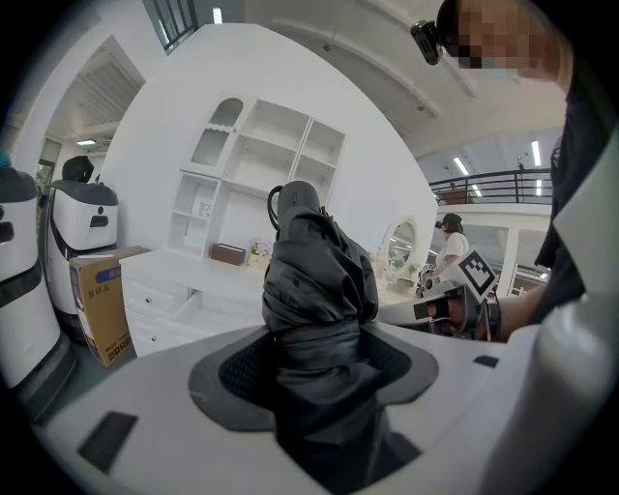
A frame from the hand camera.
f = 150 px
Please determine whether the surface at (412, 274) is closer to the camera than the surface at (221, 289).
no
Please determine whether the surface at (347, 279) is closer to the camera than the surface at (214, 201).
yes
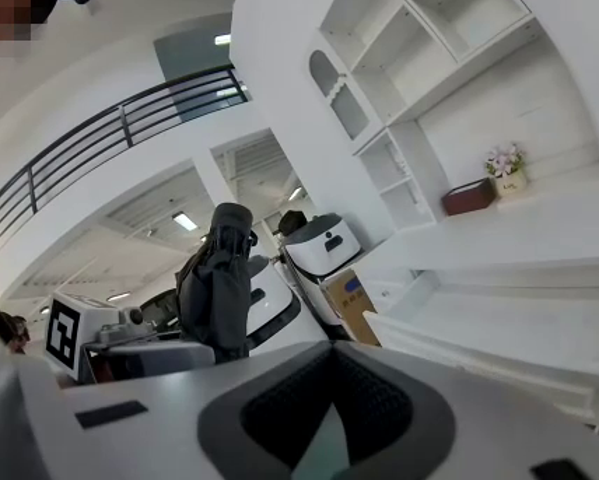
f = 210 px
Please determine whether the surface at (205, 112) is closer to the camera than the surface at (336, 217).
no
